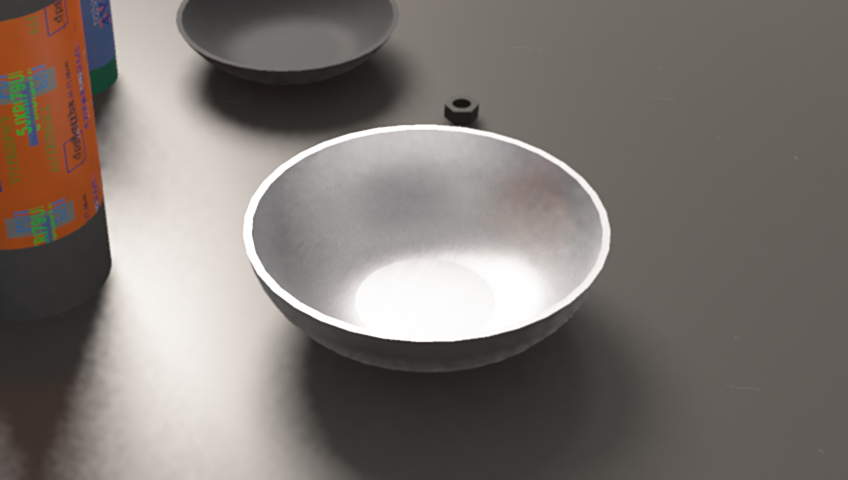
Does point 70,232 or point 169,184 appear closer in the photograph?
point 70,232

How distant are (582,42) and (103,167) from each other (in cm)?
28.8

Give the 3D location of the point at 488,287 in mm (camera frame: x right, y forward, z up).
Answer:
(30, 745, -22)

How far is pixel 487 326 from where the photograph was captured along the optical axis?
722 mm

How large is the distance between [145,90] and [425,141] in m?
0.19

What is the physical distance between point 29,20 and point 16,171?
6.9 cm

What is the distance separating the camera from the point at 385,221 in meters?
0.77

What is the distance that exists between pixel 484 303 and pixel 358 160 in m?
0.10

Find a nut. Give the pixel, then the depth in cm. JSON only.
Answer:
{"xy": [461, 110], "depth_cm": 85.9}

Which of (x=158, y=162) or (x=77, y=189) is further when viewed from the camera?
(x=158, y=162)

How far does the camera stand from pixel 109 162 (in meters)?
0.83

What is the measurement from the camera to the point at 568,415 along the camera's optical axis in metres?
0.68

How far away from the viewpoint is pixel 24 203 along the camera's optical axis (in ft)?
2.27

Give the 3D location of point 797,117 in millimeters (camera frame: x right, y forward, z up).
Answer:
(201, 874, 66)

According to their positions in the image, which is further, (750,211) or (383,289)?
(750,211)

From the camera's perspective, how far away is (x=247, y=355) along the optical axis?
0.71 m

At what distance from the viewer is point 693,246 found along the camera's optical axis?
77.9 centimetres

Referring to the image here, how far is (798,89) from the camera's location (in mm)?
898
